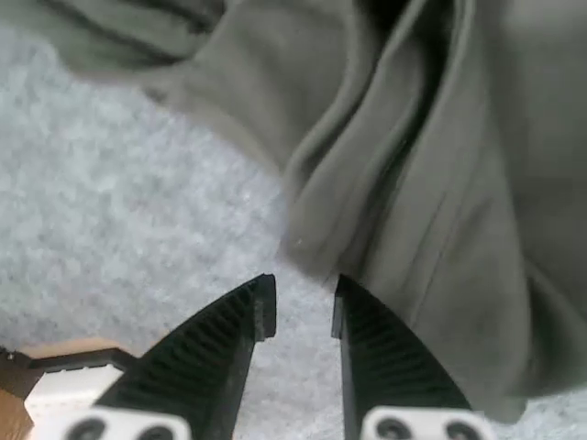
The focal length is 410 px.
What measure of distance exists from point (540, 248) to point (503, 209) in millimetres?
21

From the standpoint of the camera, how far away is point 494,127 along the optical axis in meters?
0.106

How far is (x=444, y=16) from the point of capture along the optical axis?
9.3 centimetres

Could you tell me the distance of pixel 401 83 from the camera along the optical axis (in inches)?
3.96

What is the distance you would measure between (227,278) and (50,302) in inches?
3.48

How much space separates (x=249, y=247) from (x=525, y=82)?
0.096m

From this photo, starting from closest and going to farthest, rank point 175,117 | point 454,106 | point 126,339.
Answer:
1. point 454,106
2. point 175,117
3. point 126,339

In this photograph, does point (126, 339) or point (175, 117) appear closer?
point (175, 117)

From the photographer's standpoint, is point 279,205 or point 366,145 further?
point 279,205

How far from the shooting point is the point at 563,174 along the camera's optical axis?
0.112 m

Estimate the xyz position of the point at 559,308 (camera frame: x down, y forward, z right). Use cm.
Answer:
(2.7, 12.9, 8.0)

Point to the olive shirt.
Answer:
(440, 183)

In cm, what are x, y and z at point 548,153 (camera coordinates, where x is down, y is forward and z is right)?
(-1.8, 11.0, 6.5)

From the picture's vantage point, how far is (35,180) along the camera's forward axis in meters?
0.142

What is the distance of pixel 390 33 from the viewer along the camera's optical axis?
0.317ft

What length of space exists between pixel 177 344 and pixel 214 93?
6.6 cm

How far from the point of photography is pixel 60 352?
0.689ft

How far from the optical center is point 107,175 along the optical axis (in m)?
0.136
